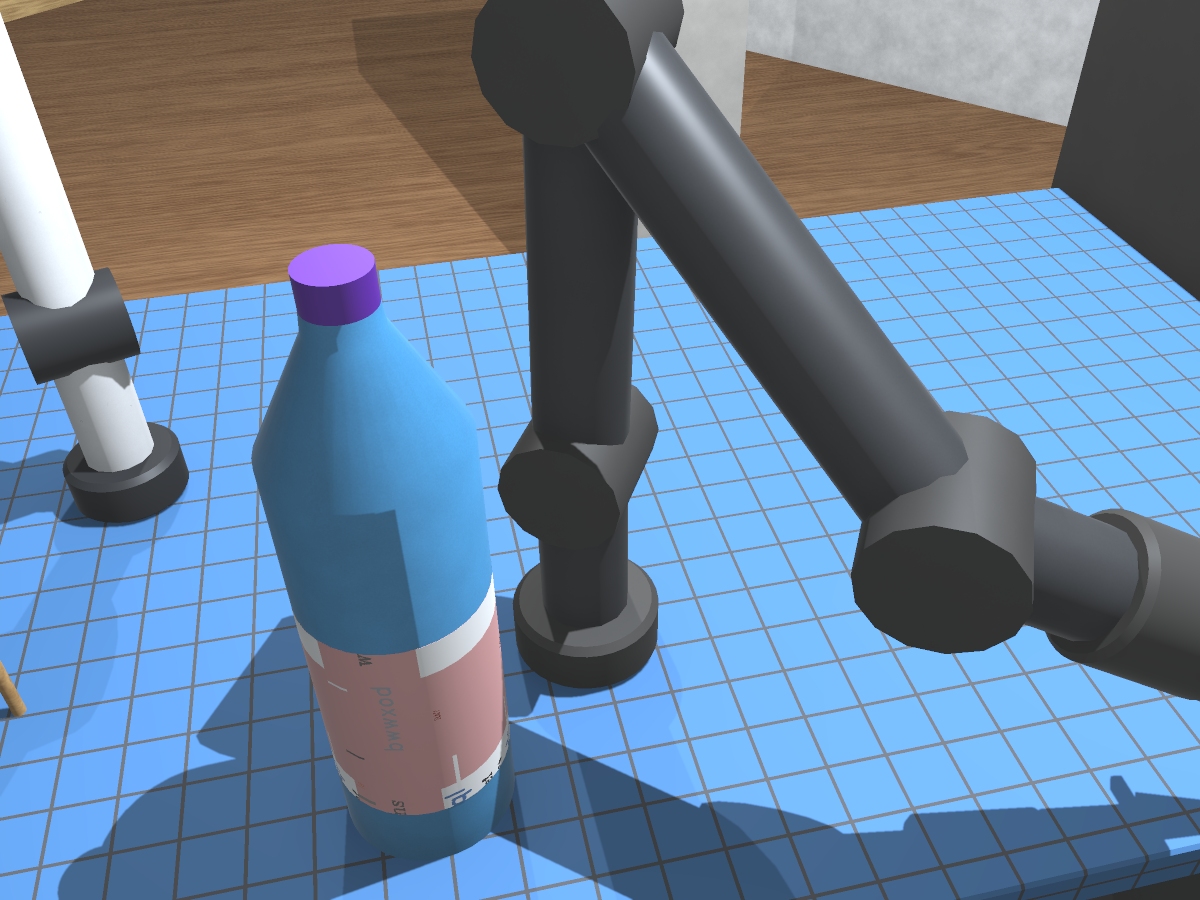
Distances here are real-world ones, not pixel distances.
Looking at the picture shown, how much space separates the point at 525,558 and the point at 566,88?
36.6cm

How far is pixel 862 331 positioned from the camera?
41.0 centimetres

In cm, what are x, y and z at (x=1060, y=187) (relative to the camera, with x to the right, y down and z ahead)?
(46.5, -26.5, 110.8)

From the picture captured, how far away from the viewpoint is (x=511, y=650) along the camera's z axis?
0.651m

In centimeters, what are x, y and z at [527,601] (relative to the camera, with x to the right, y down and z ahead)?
(-4.2, 8.7, 63.4)

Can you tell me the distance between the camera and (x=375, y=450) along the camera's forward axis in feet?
1.304

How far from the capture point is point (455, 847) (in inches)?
21.48

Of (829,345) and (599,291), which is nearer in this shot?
(829,345)

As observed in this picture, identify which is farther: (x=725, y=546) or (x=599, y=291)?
(x=725, y=546)

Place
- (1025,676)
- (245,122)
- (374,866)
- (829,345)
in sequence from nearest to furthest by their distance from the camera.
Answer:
(829,345) < (374,866) < (1025,676) < (245,122)

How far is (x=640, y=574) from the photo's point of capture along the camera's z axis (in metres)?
0.649

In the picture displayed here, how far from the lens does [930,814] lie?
562 millimetres

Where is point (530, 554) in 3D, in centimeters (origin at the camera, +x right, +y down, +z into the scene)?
(-4.5, 6.8, 71.4)

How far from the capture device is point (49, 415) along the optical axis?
840 mm

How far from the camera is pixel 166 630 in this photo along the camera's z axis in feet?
2.191

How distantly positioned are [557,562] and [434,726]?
13.3cm

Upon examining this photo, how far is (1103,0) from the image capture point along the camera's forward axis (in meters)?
1.003

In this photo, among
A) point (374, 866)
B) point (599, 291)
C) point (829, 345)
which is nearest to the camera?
point (829, 345)

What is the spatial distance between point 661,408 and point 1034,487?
42.9 centimetres

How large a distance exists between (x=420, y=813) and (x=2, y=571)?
0.367 meters

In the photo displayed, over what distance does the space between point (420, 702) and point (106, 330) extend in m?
0.349

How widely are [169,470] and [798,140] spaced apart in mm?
2526
